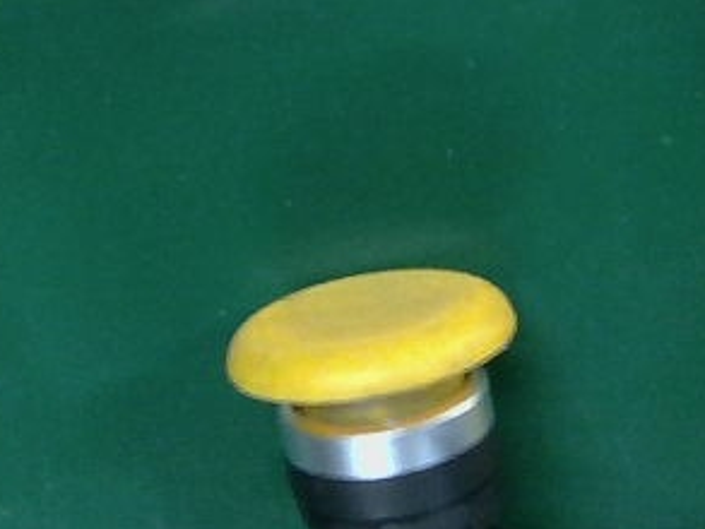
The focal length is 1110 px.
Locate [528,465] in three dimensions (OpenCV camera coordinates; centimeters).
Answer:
(2.6, 3.0, 17.1)

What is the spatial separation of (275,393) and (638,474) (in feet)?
0.201

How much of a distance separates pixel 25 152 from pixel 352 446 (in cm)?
6.3

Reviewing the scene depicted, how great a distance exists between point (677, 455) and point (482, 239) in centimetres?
4.4

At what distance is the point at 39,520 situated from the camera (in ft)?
0.559

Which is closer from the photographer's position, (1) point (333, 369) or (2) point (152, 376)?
(1) point (333, 369)

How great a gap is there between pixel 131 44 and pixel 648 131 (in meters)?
0.075

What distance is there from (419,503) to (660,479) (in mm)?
45

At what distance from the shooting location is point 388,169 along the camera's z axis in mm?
161

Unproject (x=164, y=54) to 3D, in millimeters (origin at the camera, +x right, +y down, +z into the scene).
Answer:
(-27, -30, 157)

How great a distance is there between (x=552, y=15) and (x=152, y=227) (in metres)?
0.065

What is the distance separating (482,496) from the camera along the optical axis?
0.499 feet

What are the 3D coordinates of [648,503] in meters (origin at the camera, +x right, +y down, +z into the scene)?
(0.044, 0.036, 0.172)

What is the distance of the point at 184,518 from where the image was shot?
171 mm

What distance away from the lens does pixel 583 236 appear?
16.4cm

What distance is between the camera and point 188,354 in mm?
166

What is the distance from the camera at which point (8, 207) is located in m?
0.161

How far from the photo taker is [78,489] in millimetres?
170

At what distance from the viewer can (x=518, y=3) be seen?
15.7 centimetres
